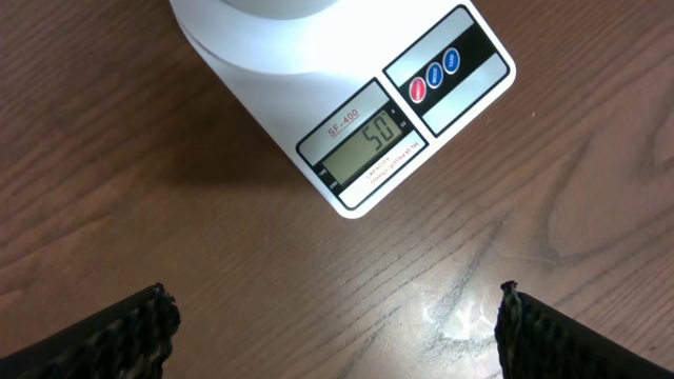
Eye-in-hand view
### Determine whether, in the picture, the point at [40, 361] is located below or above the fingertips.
below

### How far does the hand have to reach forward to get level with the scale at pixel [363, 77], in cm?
15.1 cm

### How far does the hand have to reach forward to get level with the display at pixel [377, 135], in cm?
13.9 cm

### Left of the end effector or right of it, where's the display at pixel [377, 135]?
right

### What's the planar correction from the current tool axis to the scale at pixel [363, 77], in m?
right by 0.015 m, then up by 0.041 m

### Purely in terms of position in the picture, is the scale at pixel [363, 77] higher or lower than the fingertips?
higher

